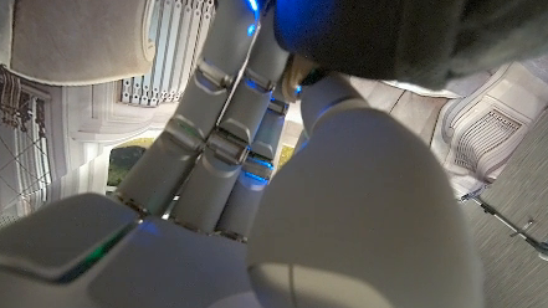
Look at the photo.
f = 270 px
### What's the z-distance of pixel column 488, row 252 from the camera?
Maybe 1.77 m.

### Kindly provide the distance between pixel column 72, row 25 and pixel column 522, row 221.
Just about 2.26 m.

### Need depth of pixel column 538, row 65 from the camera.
0.74 m, roughly.

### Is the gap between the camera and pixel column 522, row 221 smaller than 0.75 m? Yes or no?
No.

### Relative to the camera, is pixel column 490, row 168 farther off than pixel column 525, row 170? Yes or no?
No.

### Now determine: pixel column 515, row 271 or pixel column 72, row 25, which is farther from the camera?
That's pixel column 515, row 271.

